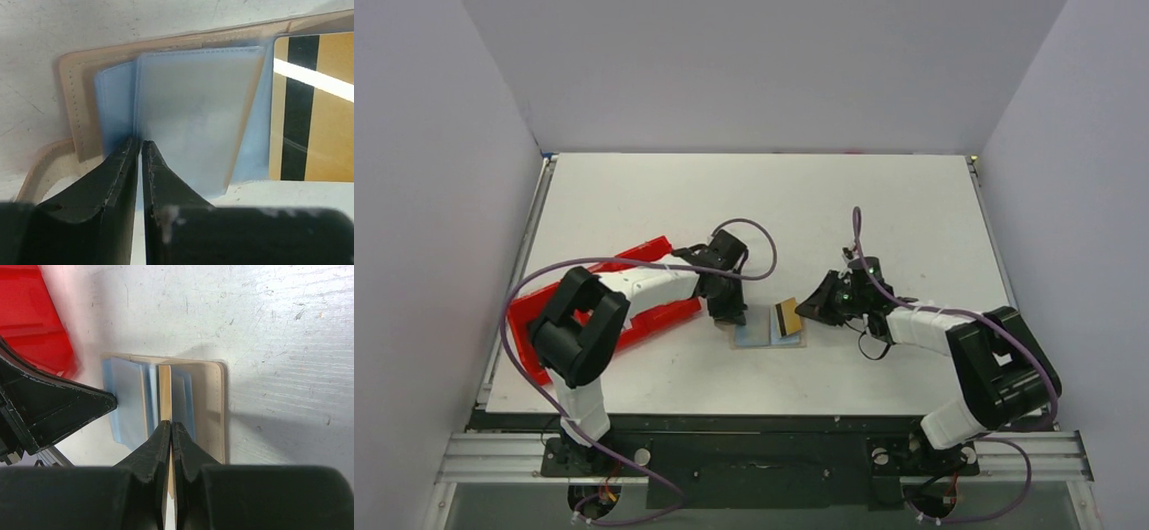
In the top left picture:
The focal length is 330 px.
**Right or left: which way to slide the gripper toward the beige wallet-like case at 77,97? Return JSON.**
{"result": "left"}

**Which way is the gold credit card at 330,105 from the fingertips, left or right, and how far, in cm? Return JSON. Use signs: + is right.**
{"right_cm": 9.3}

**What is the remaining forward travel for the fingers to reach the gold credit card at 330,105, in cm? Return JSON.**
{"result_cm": 2.2}

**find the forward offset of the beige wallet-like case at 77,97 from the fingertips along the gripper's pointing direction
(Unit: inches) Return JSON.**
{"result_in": 0.3}

